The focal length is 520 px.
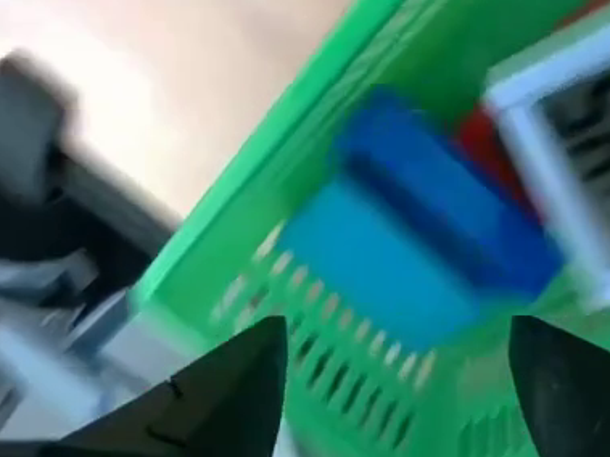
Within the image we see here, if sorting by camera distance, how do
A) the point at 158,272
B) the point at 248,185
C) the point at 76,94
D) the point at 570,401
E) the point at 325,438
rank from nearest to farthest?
1. the point at 570,401
2. the point at 248,185
3. the point at 158,272
4. the point at 325,438
5. the point at 76,94

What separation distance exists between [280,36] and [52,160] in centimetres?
10.9

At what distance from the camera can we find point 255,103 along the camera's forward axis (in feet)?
0.52

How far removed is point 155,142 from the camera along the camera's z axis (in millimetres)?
181

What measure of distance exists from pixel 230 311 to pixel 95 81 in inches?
3.54

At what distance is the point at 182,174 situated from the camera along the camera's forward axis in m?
0.18

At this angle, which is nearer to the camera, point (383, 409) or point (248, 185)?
point (248, 185)

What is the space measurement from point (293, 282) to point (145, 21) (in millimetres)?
87

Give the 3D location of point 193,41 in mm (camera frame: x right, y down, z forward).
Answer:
(-31, -53, 153)

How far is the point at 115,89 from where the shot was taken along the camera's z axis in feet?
0.57

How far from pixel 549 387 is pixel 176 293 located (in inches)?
3.57

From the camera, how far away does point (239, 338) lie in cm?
9.3

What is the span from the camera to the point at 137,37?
0.523ft

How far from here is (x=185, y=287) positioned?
139 millimetres

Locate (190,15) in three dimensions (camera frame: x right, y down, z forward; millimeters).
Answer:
(-31, -59, 149)

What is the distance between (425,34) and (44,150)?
143mm

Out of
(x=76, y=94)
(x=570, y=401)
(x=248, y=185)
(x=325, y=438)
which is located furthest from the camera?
(x=76, y=94)

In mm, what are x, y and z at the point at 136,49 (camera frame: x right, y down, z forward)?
(-50, -54, 162)

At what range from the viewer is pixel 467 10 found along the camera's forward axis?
118 mm

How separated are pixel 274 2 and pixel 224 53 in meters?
0.02

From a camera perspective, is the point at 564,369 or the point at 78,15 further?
the point at 78,15

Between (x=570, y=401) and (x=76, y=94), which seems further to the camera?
(x=76, y=94)

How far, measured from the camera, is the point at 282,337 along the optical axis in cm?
9.9
